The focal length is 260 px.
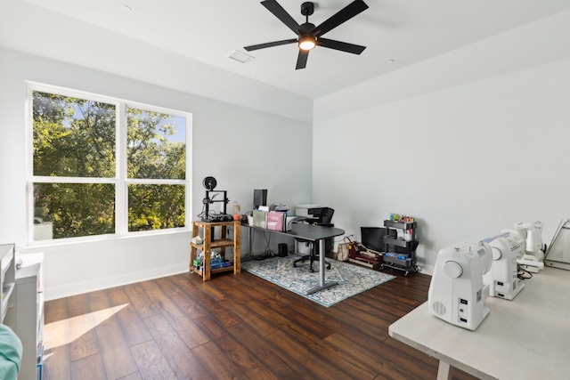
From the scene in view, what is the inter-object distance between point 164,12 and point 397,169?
150 inches

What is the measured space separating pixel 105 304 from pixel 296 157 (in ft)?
12.8

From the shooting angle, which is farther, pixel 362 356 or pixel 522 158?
pixel 522 158

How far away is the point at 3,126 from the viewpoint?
8.80ft

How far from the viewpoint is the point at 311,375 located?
181 centimetres

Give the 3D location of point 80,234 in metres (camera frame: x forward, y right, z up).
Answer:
(3.21, -2.56, -0.56)

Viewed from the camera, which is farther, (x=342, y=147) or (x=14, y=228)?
(x=342, y=147)

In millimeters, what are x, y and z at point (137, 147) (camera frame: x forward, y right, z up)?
(3623, -2083, 604)

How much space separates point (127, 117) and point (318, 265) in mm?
3596

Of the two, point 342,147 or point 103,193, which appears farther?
point 342,147

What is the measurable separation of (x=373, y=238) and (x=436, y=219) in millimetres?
1019

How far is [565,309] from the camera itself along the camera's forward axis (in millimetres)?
1222

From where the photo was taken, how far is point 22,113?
2783 millimetres

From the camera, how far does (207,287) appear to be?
333 centimetres

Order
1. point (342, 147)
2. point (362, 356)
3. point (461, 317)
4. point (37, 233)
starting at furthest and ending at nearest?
point (342, 147)
point (37, 233)
point (362, 356)
point (461, 317)

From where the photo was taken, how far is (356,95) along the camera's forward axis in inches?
173

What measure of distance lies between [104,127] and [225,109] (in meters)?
1.76

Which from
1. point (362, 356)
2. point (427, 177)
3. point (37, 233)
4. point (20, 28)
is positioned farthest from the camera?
point (427, 177)

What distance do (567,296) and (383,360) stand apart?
1204 mm

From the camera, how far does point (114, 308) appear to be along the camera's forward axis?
9.07 ft

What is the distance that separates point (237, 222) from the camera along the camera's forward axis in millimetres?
3889

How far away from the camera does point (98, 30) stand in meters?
2.72

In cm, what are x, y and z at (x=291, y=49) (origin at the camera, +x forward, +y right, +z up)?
(314, 8, 173)
